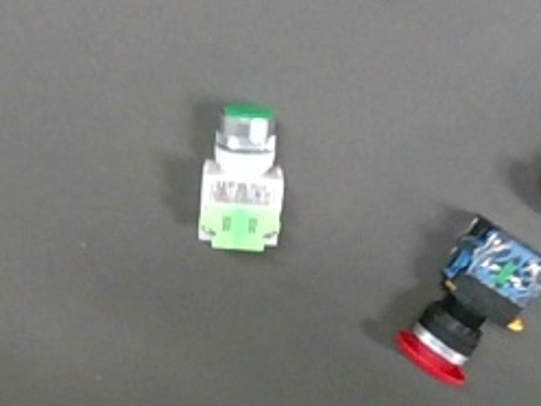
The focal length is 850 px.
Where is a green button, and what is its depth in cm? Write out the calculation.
Pixel: (243, 177)
Edges: (241, 105), (241, 249)
Apparent size = 249 - 105 = 144 px
Actual size ≈ 6.6 cm
Distance = focal length · actual size / apparent size = 850 · 6.6 / 144 = 39.0 cm
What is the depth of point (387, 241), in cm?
41.4
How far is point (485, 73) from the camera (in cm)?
39.2
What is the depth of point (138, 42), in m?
0.392
